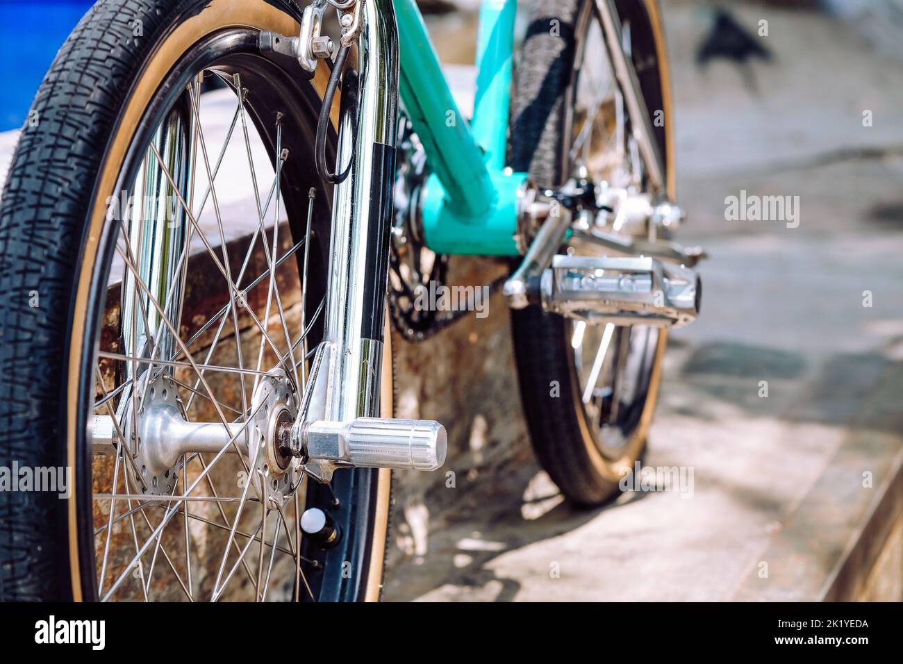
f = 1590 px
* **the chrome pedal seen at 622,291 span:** 10.0 cm
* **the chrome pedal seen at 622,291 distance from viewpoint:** 99.4 cm
